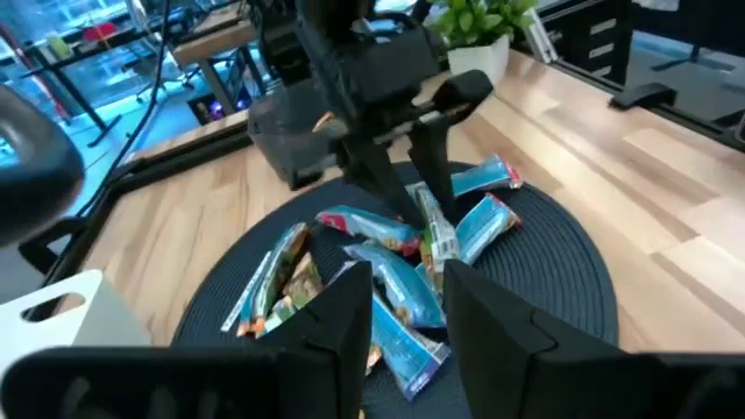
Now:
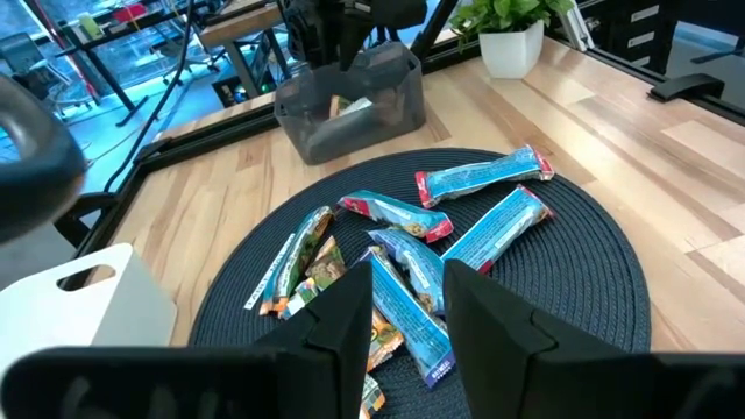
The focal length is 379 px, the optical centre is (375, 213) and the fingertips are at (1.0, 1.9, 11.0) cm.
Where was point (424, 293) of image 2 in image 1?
[400, 306]
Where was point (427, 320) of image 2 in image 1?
[404, 334]
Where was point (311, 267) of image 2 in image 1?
[288, 285]
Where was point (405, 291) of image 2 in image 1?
[381, 305]
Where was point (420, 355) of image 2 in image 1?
[399, 369]
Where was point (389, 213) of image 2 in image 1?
[366, 227]
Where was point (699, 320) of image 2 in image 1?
[665, 321]
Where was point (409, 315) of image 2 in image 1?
[386, 329]
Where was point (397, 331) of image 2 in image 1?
[375, 345]
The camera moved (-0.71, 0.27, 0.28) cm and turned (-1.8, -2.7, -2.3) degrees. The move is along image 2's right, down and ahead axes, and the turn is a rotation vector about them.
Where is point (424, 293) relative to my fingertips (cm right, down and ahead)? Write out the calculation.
Match in image 1: (400, 306)
Lens distortion: small
Without the rotation = (400, 306) rotated by (1.8, 2.7, 2.3) degrees = (414, 295)
Shift in x = 414 − 424 = -10 px
Pixels from centre = 414 − 375 = 39 px
Depth = (focal length × move right − pixels from centre × move ahead) / shift = (379 × (-0.71) − 39 × 0.28) / (-10) = (-269.09 − 10.92) / (-10) = -280.01 / (-10) = 28.0 cm
Right of the camera = (x − centre x) × depth / focal length = (424 − 375) × 28.0 / 379 = 3.6 cm
Down from the camera = (y − centre y) × depth / focal length = (293 − 213) × 28.0 / 379 = 5.9 cm
Offset = (right, down, depth) − fingertips = (3.6, 5.9, 28.0) − (1.0, 1.9, 11.0) = (2.6, 4.0, 17.0) cm
Between the fingers? no
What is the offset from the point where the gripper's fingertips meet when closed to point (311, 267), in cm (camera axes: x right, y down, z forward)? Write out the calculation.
Match in image 1: (288, 285)
Lens distortion: small
Without the rotation = (288, 285) rotated by (1.8, 2.7, 2.3) degrees = (304, 269)
Shift in x = 304 − 311 = -7 px, too small to triangulate
Estimated depth ≈ 35.3 cm
Right of the camera = (x − centre x) × depth / focal length = (311 − 375) × 35.3 / 379 = -6.0 cm
Down from the camera = (y − centre y) × depth / focal length = (267 − 213) × 35.3 / 379 = 5.0 cm
Offset = (right, down, depth) − fingertips = (-6.0, 5.0, 35.3) − (1.0, 1.9, 11.0) = (-7.0, 3.1, 24.3) cm
Between the fingers? no
